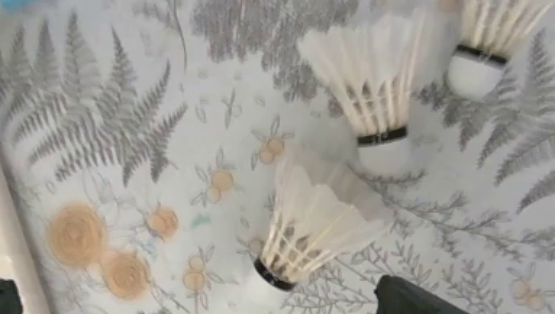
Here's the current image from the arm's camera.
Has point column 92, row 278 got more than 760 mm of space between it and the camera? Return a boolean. false
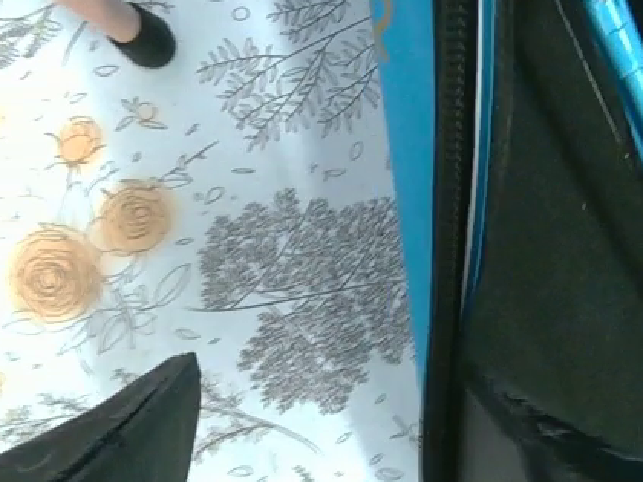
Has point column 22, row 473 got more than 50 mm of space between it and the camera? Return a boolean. true
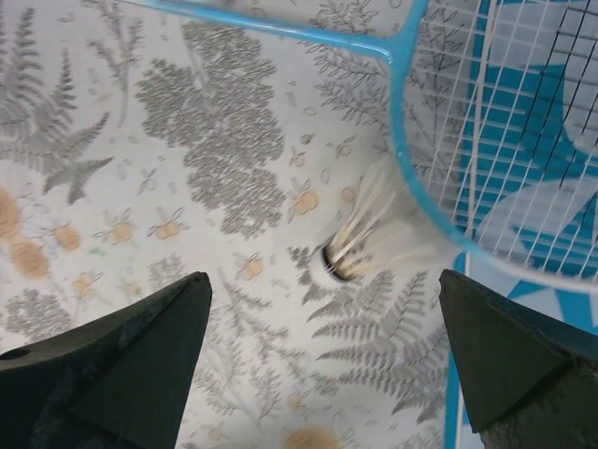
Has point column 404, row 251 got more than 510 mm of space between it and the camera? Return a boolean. false
